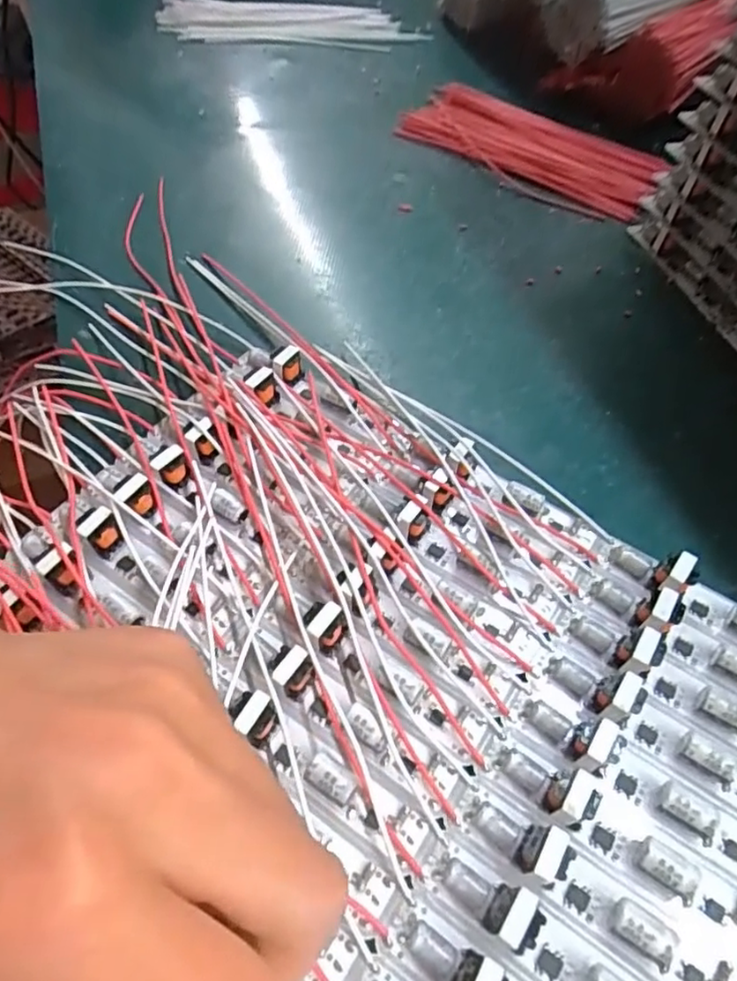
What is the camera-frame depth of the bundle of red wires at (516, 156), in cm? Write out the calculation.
Opposite edges: (418, 109), (648, 194)
Real size parallel to the image plane: about 13.2 cm
Size in pixels = sqrt((648 - 418)^2 + (194 - 109)^2) = 245 px
Focal length: about 630 px
Distance = focal length * real size / size in pixels = 630 * 13.2 / 245 = 33.9 cm
